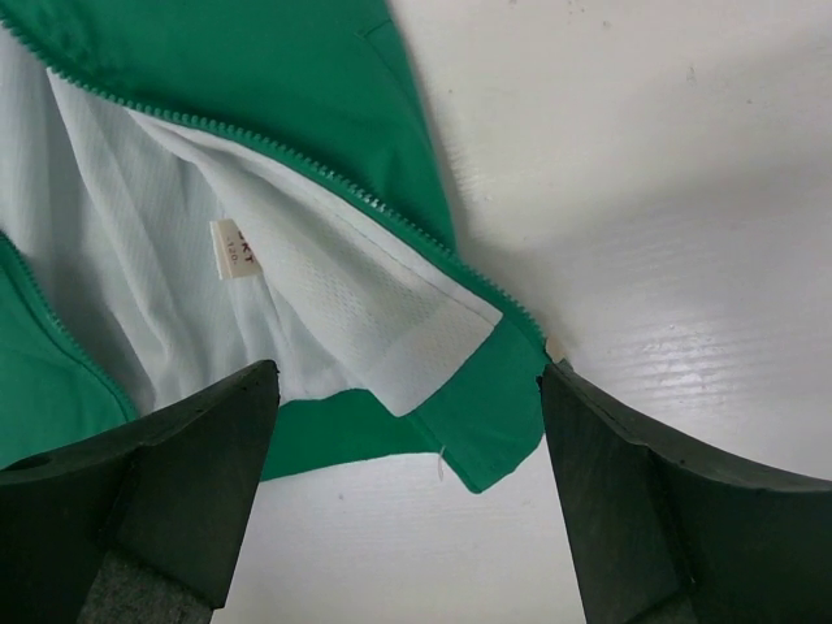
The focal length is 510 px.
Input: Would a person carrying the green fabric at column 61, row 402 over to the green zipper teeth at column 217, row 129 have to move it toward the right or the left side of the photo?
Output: Right.
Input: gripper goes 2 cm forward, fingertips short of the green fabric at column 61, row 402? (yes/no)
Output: Yes.
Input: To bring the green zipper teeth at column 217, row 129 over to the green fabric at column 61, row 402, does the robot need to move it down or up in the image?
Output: Down.
